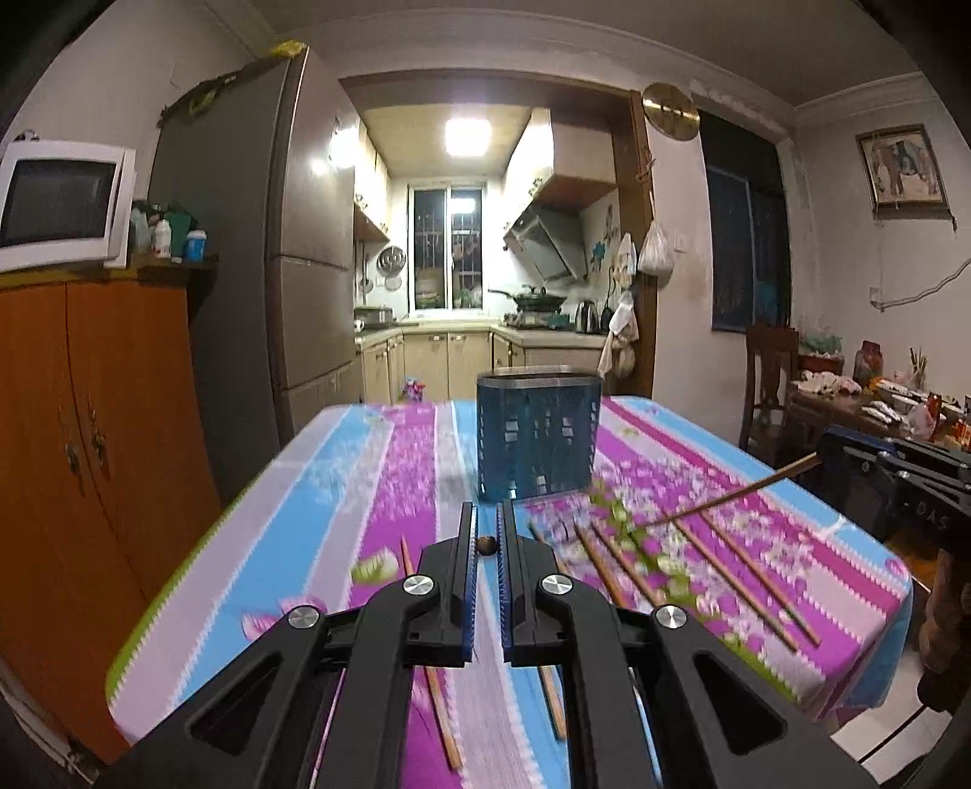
Can you tell whether the blue perforated utensil holder near <537, 414> is broader than 0.3 m?
no
Which is nearer in depth, the fridge near <244, 160> or the blue perforated utensil holder near <537, 414>?
blue perforated utensil holder
